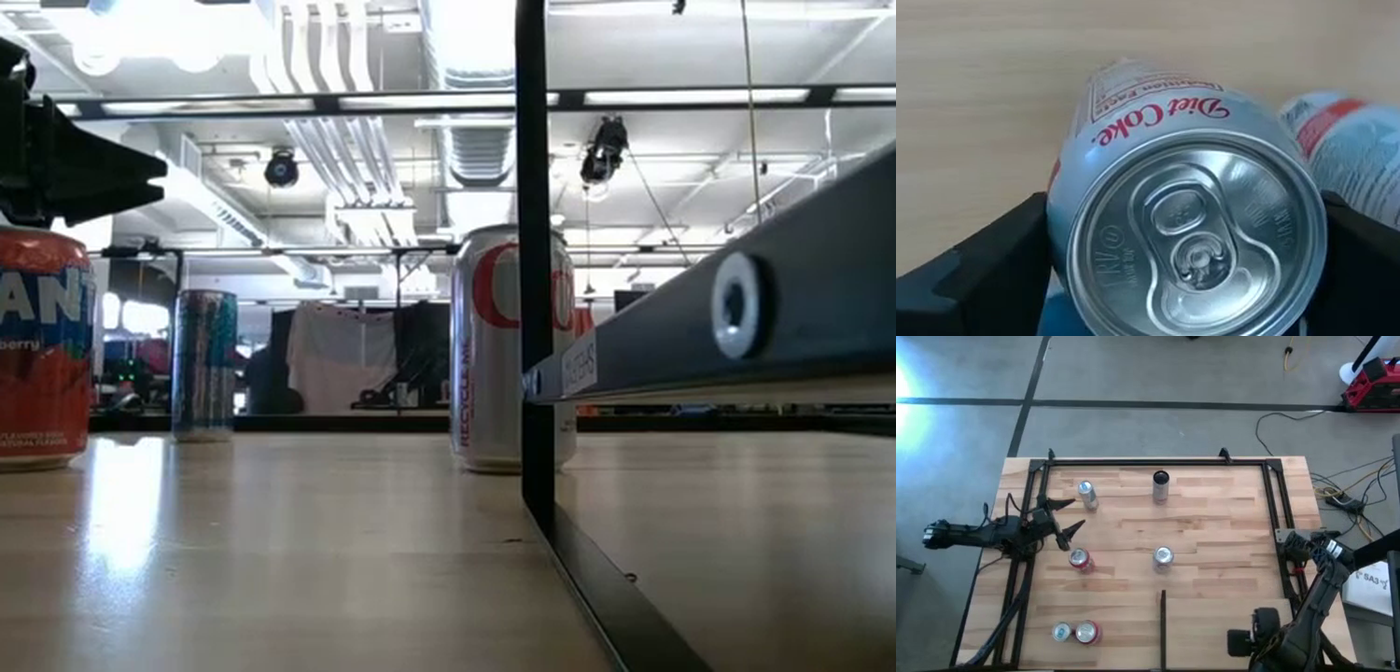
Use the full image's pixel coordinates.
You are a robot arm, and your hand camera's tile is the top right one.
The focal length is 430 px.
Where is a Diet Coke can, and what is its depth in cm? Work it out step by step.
Position in the image: (1181, 239)
Endpoints: (1049, 181), (1321, 272)
Size in the image = √((1321 - 1049)² + (272 - 181)²) = 287 px
Real size ≈ 5.9 cm
Distance from the camera = focal length × real size / size in the image = 430 × 5.9 / 287 = 8.8 cm
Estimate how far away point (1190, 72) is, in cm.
20.0
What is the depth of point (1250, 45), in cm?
20.1
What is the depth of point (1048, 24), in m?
0.186
